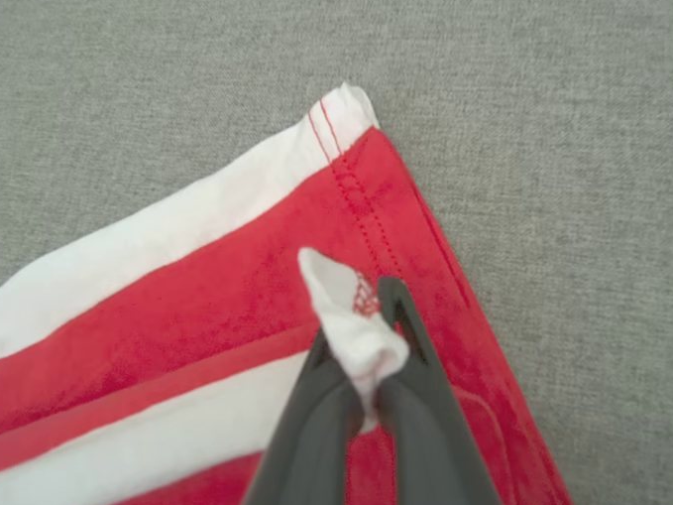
I'd like the distance from the camera to the spot at pixel (499, 280).
A) 65 millimeters
B) 616 millimeters
C) 291 millimeters
D) 138 millimeters

D

Guess how far the spot at pixel (265, 297) is from the lens.
A) 88 millimeters
B) 145 millimeters

B

Kindly provide the distance between the spot at pixel (168, 233) and the spot at pixel (519, 298).
A) 190 millimeters
B) 112 millimeters
C) 322 millimeters

B

does the spot at pixel (19, 139) exceed 300 millimeters in distance from the camera
A) No
B) Yes

A

How far off is the spot at pixel (168, 233) from whoever took this picture?
A) 83 millimeters
B) 42 millimeters
C) 164 millimeters

C

what's the real distance the spot at pixel (499, 280) to the spot at pixel (19, 139)
A) 376 millimeters
B) 190 millimeters

B

